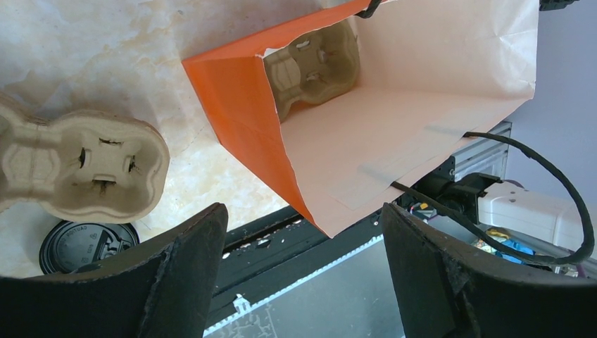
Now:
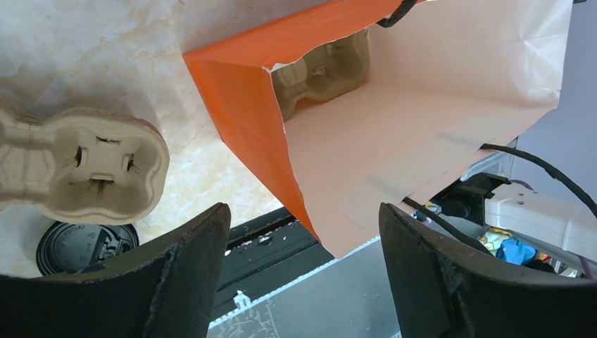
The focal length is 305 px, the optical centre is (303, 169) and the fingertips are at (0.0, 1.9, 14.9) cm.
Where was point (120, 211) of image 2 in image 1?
[121, 210]
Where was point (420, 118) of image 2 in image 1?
[408, 114]
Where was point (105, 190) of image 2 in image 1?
[107, 190]
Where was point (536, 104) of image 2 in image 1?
[514, 96]
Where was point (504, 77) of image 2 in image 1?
[483, 72]
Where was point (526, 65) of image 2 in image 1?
[503, 60]
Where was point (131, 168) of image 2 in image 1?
[132, 169]
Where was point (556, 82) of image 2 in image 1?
[531, 74]
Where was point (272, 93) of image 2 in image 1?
[266, 80]
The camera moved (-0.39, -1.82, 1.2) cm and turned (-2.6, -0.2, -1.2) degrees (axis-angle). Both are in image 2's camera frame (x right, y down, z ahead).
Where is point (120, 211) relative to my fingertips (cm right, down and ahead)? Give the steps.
Same point in image 1: (121, 210)
Lens distortion: small
Corrected for the turn = (121, 210) rotated by (2.6, 0.2, 1.2) degrees = (123, 192)
Shift in y = 192 − 211 = -19 px
Pixels from centre = 192 − 169 = 23 px
Depth = (focal length × move down − pixels from centre × move ahead) / shift = (305 × (-1.82) − 23 × 1.2) / (-19) = (-555.1 − 27.6) / (-19) = -582.7 / (-19) = 30.7 cm
Right of the camera ≈ -18.7 cm
Down from the camera ≈ 4.3 cm
Offset = (right, down, depth) − fingertips = (-18.7, 4.3, 30.7) − (0.0, 1.9, 14.9) = (-18.7, 2.4, 15.8) cm
Between the fingers? no
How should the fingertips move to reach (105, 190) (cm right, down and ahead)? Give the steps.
Same point in image 1: (107, 190)
Lens distortion: small
Corrected for the turn = (107, 190) rotated by (2.6, 0.2, 1.2) degrees = (109, 172)
Shift in y = 172 − 190 = -18 px
Pixels from centre = 172 − 169 = 3 px
Depth = (focal length × move down − pixels from centre × move ahead) / shift = (305 × (-1.82) − 3 × 1.2) / (-18) = (-555.1 − 3.6) / (-18) = -558.7 / (-18) = 31.0 cm
Right of the camera ≈ -20.3 cm
Down from the camera ≈ 2.2 cm
Offset = (right, down, depth) − fingertips = (-20.3, 2.2, 31.0) − (0.0, 1.9, 14.9) = (-20.3, 0.3, 16.1) cm
Between the fingers? no
